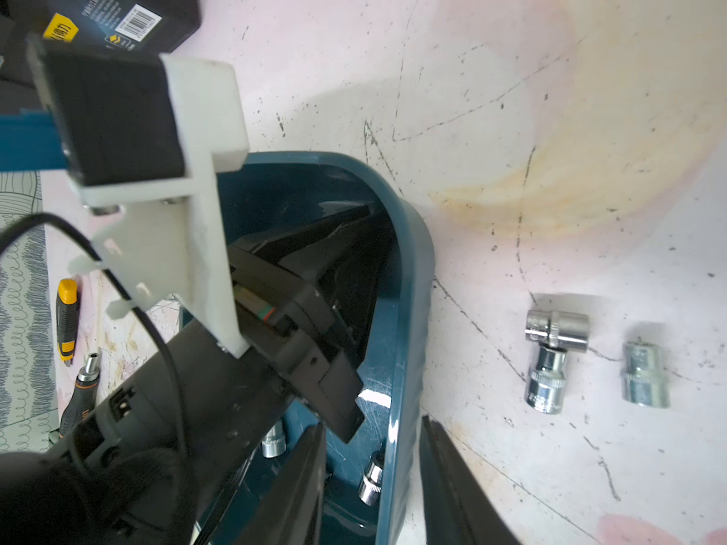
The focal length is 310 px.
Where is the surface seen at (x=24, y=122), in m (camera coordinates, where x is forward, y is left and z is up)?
(0.075, 0.082, 0.034)

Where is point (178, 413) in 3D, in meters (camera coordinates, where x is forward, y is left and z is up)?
(0.110, 0.065, -0.046)

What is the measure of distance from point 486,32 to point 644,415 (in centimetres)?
19.3

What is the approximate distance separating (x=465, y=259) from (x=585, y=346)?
2.68 inches

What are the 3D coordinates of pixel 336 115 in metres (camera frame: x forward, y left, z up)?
(0.213, 0.019, 0.103)

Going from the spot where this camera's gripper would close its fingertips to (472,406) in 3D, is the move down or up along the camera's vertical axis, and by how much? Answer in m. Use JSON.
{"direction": "down", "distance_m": 0.024}

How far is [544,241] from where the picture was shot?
6.07 inches

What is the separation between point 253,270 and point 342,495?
188mm

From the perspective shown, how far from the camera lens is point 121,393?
118mm

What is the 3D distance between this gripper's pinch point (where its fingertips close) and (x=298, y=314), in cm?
4.6

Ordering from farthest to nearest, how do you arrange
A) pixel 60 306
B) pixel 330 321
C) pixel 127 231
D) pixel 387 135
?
pixel 60 306
pixel 387 135
pixel 330 321
pixel 127 231

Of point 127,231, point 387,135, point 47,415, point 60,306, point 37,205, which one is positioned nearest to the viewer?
point 127,231

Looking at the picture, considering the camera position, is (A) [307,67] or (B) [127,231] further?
(A) [307,67]

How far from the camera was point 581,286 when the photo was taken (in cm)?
14.8

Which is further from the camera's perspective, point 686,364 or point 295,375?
point 686,364

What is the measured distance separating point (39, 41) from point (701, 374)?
24.1cm

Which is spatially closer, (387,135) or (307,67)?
(387,135)

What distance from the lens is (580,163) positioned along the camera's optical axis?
0.472 ft

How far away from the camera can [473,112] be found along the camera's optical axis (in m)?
0.167

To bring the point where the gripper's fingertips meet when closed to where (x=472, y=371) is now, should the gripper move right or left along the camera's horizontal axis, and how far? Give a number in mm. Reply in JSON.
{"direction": "right", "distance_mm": 61}

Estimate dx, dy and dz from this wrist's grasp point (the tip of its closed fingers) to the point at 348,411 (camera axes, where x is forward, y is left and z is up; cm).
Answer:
(3.1, 0.8, -0.4)

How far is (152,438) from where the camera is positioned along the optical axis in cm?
10.8

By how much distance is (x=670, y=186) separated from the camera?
128 mm

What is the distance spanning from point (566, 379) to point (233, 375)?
0.511 feet

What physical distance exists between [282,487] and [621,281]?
0.524 feet

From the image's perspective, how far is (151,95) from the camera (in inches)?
3.24

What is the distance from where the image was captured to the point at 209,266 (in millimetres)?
101
